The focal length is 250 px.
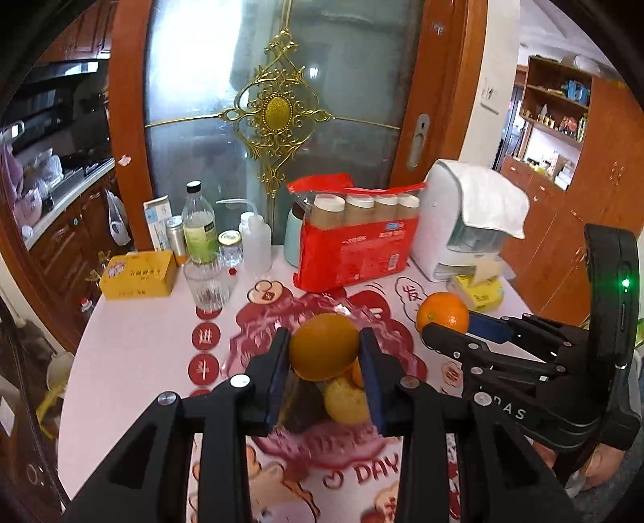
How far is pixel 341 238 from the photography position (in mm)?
449

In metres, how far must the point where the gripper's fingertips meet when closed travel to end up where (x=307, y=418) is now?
0.213

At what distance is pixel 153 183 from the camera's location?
467 millimetres

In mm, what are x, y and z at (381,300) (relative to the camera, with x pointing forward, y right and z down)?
(529, 134, 60)

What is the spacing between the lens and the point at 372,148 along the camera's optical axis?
0.545 metres

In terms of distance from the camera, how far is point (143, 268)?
1.435ft

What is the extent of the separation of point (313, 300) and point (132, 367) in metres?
0.363

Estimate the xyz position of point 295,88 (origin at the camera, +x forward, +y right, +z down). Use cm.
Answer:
(41.5, -5.3, -38.8)

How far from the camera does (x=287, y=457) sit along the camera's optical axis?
271 mm

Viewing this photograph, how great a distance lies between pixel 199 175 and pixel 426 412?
60.7 cm

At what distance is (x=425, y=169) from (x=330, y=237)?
37.2 cm

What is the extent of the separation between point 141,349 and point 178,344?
81 millimetres

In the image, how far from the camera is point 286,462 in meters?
0.267

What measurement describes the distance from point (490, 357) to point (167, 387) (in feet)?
1.393

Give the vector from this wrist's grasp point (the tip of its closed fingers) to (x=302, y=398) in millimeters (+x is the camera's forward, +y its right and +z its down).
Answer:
(160, -23, 128)

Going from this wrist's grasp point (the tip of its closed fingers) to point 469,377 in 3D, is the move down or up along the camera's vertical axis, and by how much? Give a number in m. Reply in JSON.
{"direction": "down", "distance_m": 0.020}

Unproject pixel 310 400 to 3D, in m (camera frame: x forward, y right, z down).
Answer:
(0.294, -0.013, 0.167)

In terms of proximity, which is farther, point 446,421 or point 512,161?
point 512,161

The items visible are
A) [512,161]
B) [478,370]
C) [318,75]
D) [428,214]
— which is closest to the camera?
[478,370]

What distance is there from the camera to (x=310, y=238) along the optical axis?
44.3 centimetres

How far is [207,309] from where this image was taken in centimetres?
44.5

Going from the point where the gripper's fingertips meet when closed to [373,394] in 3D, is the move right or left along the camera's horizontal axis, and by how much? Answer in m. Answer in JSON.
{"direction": "right", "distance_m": 0.019}

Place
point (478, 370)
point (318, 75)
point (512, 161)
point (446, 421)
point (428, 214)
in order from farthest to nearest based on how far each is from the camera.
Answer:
point (512, 161), point (428, 214), point (318, 75), point (478, 370), point (446, 421)

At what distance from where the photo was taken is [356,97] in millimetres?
452

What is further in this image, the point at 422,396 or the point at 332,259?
the point at 332,259
